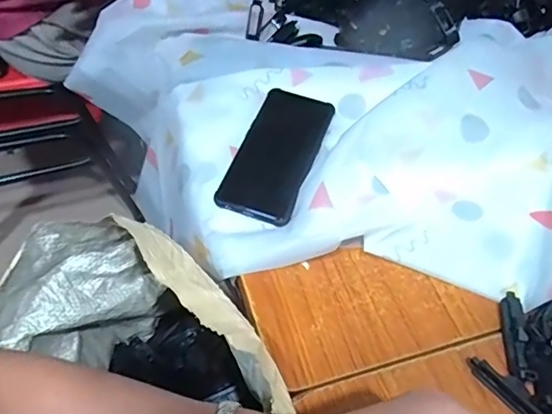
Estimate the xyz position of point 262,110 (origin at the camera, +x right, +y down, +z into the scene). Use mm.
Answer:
(-14, -103, 546)

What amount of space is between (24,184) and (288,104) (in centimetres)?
86.1

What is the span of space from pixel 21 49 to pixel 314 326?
0.677m

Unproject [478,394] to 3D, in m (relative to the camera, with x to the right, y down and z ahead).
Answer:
(0.155, 0.144, 0.395)

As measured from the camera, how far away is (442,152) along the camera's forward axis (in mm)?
510

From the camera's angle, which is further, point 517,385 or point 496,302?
point 496,302

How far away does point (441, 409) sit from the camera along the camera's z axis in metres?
0.264

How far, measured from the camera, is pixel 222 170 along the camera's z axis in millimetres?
507

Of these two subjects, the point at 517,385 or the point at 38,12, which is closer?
the point at 517,385

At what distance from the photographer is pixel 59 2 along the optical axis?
73.7 centimetres

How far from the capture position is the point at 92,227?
1.457 feet

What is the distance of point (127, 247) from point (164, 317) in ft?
0.525

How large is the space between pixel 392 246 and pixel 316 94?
7.79 inches

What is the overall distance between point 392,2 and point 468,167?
0.863 ft

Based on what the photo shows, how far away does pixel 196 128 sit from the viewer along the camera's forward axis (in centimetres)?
54.1

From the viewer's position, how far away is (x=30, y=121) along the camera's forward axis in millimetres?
909

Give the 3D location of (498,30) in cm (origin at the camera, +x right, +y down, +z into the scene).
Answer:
(26.1, -20.8, 60.5)

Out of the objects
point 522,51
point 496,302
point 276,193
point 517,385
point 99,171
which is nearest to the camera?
point 517,385

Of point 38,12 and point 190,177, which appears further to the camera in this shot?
point 38,12

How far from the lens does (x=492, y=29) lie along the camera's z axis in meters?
0.605

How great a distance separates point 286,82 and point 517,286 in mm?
311

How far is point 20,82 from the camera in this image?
0.853 meters

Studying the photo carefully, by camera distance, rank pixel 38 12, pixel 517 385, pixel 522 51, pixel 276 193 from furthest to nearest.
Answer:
pixel 38 12 > pixel 522 51 > pixel 276 193 > pixel 517 385
